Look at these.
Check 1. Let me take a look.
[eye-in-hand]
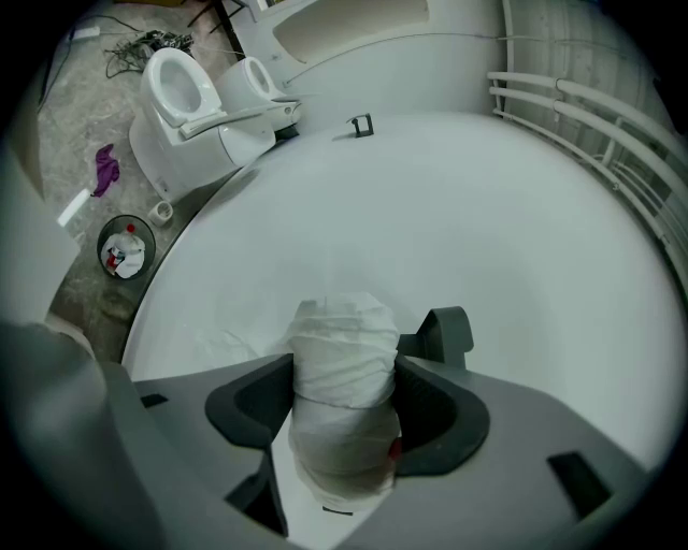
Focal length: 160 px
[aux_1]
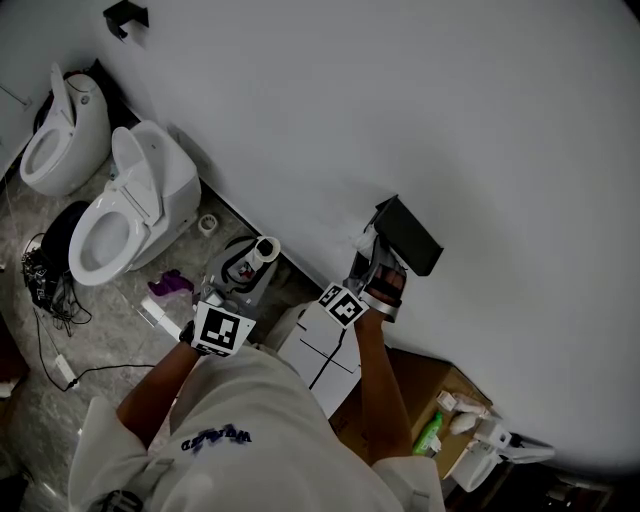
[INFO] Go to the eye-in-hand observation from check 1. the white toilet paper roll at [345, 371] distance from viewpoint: 0.065 meters.
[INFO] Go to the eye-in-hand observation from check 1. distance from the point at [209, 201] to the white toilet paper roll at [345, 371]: 1.223 meters.
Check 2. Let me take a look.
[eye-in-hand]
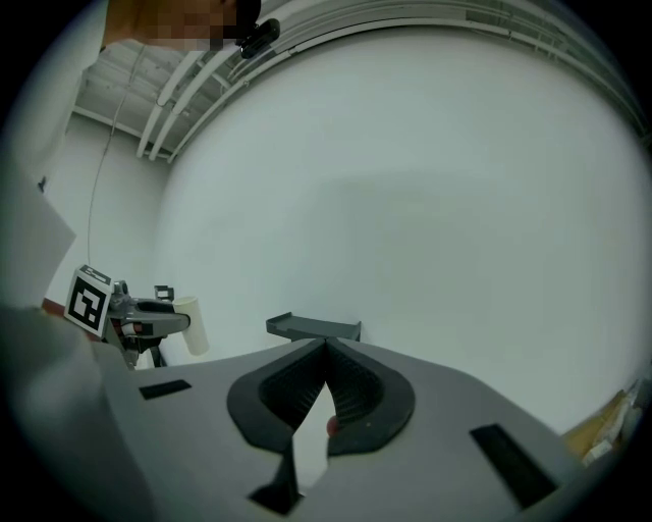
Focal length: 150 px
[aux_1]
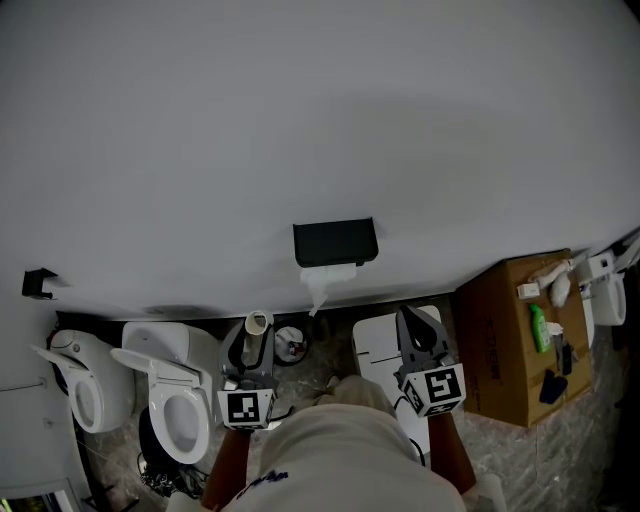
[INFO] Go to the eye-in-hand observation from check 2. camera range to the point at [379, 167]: 0.289 meters.
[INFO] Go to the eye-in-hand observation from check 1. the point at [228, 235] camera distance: 0.437 meters.
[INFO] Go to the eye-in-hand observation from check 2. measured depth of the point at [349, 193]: 0.312 meters.
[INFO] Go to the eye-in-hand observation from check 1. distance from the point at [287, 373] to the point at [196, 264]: 0.562 meters.
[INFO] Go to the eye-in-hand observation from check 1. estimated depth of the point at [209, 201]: 0.794 meters.
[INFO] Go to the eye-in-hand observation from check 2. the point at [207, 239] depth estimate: 0.544 meters.
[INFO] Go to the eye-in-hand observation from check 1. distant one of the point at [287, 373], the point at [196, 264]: The point at [196, 264].
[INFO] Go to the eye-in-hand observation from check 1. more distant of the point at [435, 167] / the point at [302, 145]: The point at [302, 145].
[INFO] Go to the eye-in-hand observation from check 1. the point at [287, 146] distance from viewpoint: 1.065 meters.
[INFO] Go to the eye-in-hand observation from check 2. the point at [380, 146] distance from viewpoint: 0.289 meters.
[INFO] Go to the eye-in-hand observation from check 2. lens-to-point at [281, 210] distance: 0.380 meters.
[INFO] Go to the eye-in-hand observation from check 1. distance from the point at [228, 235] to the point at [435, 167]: 0.640 meters.
